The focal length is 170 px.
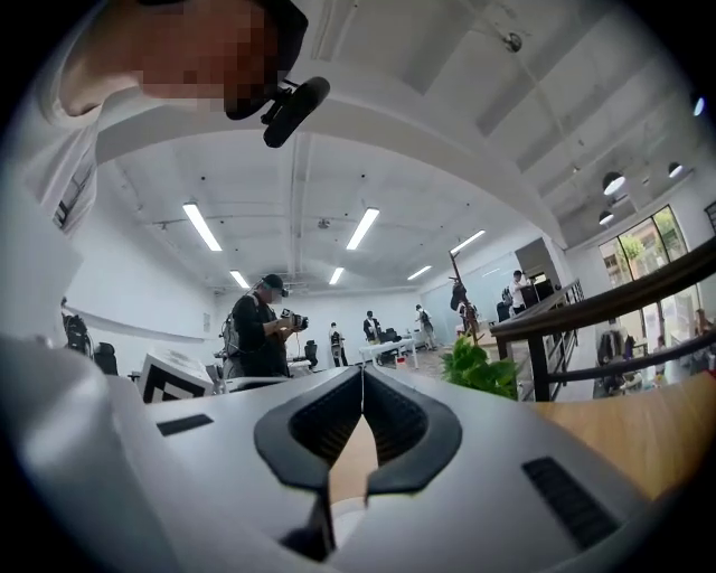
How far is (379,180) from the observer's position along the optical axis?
9.184 ft

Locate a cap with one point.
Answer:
[273,281]

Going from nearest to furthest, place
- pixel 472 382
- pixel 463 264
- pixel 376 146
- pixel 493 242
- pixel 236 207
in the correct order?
pixel 472 382 < pixel 376 146 < pixel 236 207 < pixel 493 242 < pixel 463 264

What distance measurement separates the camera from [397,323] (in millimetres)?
6255

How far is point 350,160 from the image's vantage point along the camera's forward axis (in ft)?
7.593

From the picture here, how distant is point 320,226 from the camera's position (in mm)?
2591

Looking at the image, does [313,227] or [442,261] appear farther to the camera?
[442,261]

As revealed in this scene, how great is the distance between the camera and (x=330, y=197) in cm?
298.9

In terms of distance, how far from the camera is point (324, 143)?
6.403 feet

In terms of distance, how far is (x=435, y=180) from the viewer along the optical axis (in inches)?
114.16

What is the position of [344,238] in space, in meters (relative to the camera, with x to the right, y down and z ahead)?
(-0.470, -1.214, 4.308)

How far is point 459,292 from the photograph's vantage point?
55.04 inches

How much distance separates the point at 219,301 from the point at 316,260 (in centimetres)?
358.2

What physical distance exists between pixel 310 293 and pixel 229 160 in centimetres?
458.2

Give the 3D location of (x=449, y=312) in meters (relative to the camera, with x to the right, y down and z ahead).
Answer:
(3.203, 1.006, 5.793)

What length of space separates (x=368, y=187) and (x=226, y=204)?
8.379 ft

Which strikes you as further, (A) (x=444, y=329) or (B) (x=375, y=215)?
(A) (x=444, y=329)

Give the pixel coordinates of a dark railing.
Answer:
(604, 297)

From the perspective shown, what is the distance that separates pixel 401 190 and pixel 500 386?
351.5 centimetres
